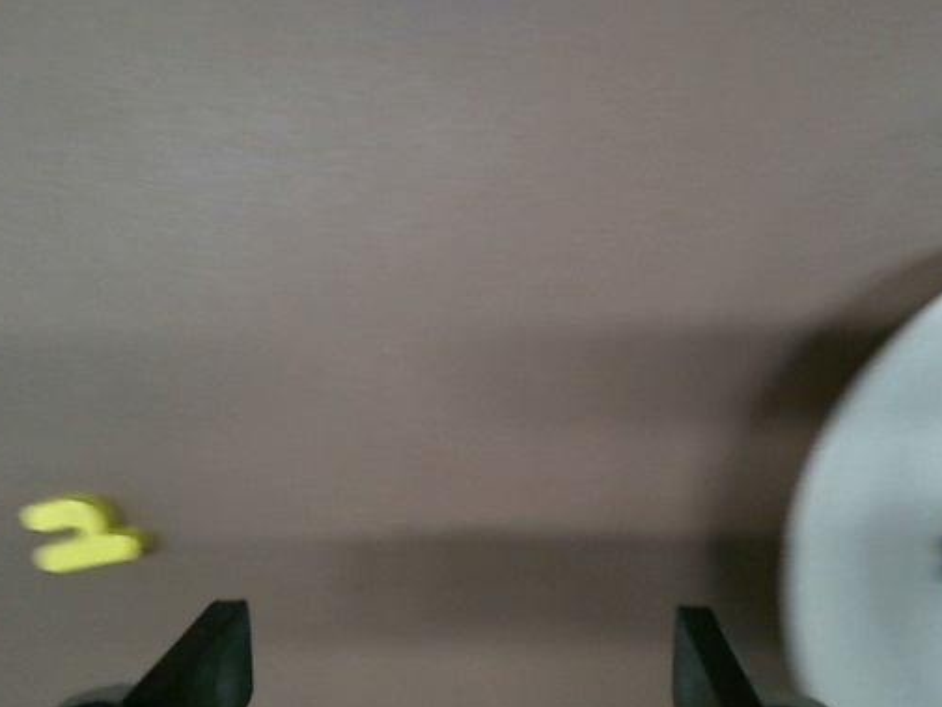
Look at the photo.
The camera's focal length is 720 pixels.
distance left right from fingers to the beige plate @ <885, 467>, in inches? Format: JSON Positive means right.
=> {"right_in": 4.8}
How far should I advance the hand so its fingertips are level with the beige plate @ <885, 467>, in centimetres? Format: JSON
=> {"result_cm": 5.4}
